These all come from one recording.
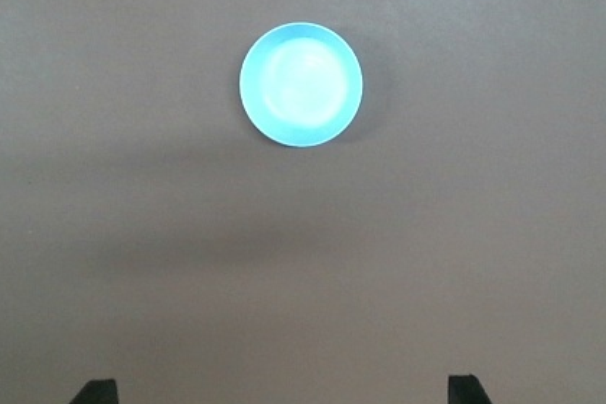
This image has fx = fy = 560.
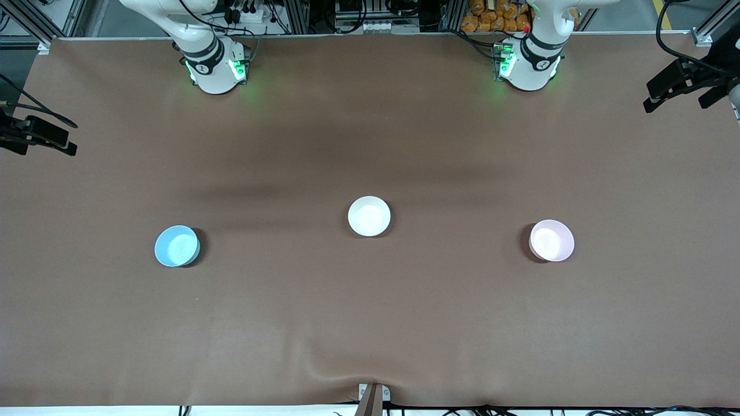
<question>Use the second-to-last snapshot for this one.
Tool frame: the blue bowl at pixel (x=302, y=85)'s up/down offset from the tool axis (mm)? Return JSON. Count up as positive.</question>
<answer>{"up_mm": 111}</answer>
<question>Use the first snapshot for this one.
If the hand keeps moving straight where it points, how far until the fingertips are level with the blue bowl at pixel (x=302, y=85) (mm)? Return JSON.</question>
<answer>{"estimate_mm": 435}</answer>
